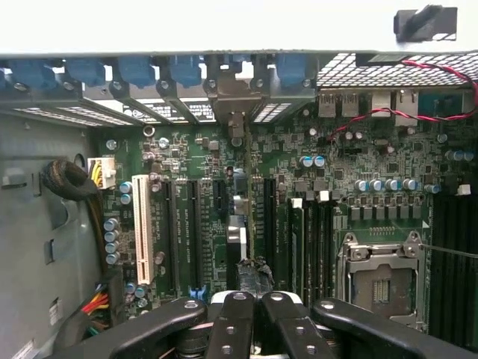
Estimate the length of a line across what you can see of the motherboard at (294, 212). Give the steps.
Real size ≈ 27.5 cm
Edge pixels: (104, 204), (433, 219)
Size in the image = √((433 - 104)² + (219 - 204)²) = 329 px
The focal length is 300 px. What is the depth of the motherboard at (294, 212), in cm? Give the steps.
Depth = focal length × real size / size in the image = 300 × 27.5 / 329 = 25.1 cm
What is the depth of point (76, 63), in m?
0.111
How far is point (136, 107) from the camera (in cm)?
15.1
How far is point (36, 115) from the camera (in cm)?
15.8
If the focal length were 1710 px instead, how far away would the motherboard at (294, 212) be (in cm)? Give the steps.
Depth = focal length × real size / size in the image = 1710 × 27.5 / 329 = 142.9 cm
